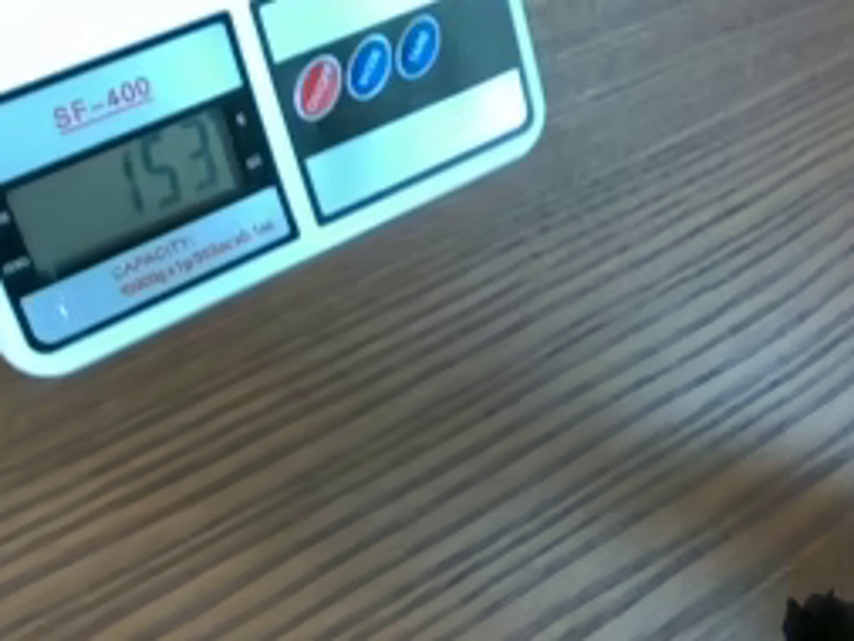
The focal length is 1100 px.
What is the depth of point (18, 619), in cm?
25.5
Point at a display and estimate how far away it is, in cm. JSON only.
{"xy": [96, 204], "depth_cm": 23.8}
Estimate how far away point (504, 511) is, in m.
0.31
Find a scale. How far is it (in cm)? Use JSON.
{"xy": [194, 89], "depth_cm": 24.3}
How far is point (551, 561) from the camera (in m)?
0.32
